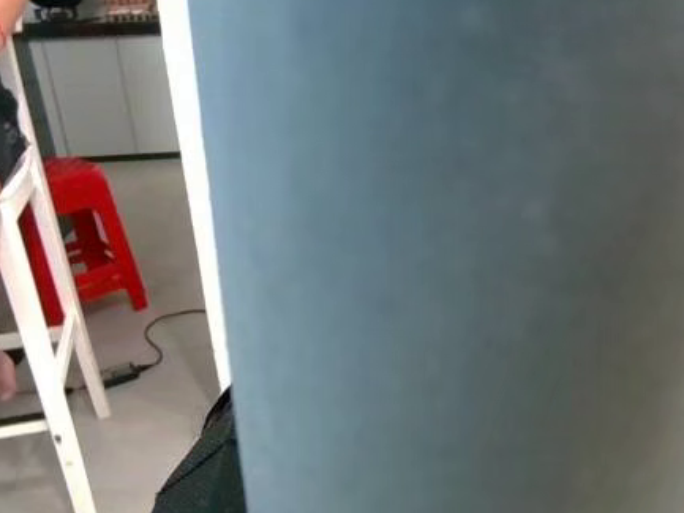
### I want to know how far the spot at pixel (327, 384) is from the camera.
about 5 centimetres

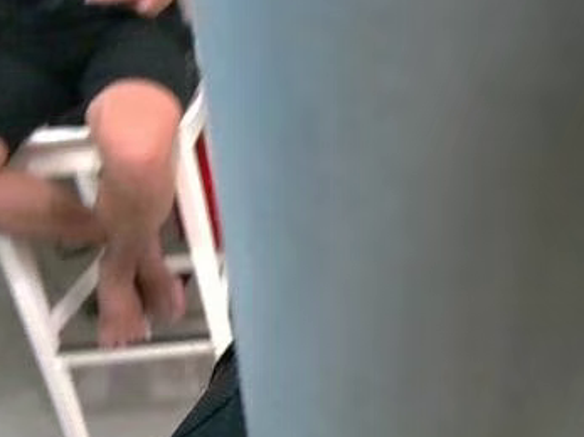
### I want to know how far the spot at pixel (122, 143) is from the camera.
about 95 centimetres

